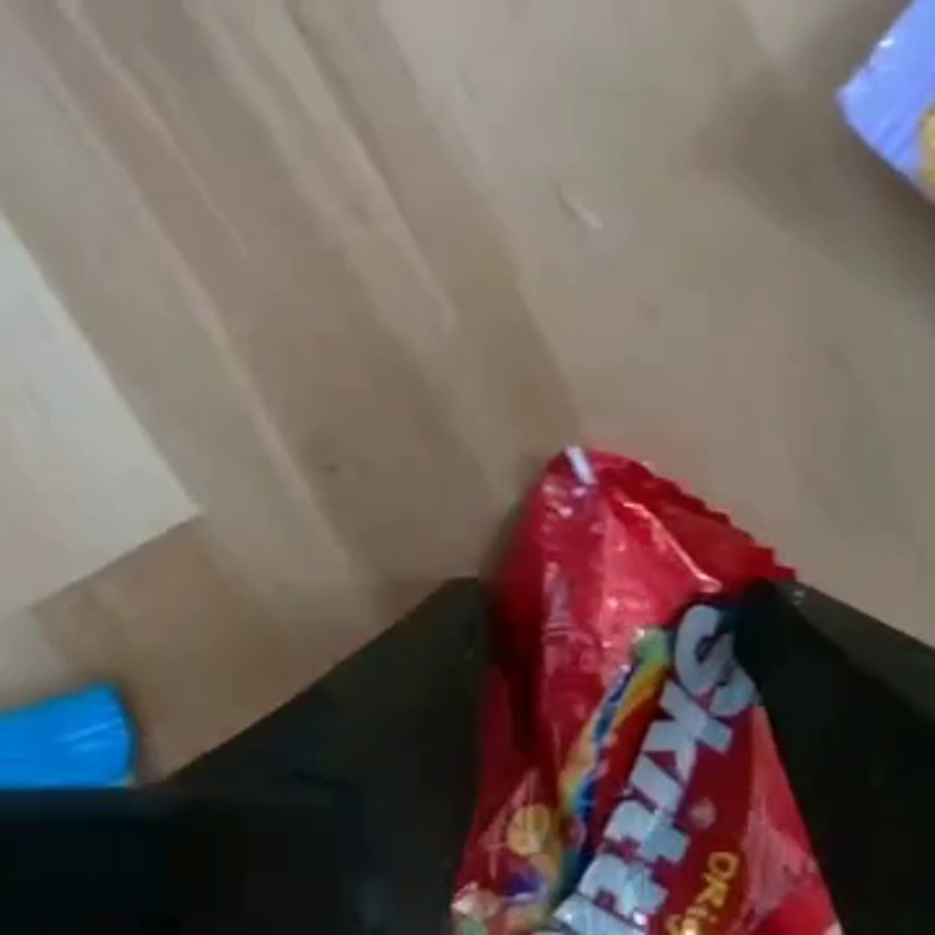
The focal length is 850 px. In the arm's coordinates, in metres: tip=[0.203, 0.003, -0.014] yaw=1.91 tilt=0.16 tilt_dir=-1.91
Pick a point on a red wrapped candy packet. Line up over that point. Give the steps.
Red wrapped candy packet: at (632, 741)
Going straight down, the gripper lands at: (639, 611)
Gap right in the image ≈ 0.000 m
Gap up in the image ≈ -0.009 m
Image right, in the arm's axes = (cos(yaw), sin(yaw)) = (cos(1.91), sin(1.91)) = (-0.333, 0.943)
Image up, in the arm's axes = (-sin(yaw), cos(yaw)) = (-0.943, -0.333)
Move = gap right * image right + gap up * image up = 0.000 * (-0.333, 0.943) + (-0.009) * (-0.943, -0.333) = (0.008, 0.003) m
Goal = tip + move = (0.203, 0.003) + (0.008, 0.003) = (0.211, 0.006) m
Length of the move = sqrt(0.008^2 + 0.003^2) = 0.009 m
Already lined up (within 0.02 m)? 0.009 < 0.02, so yes
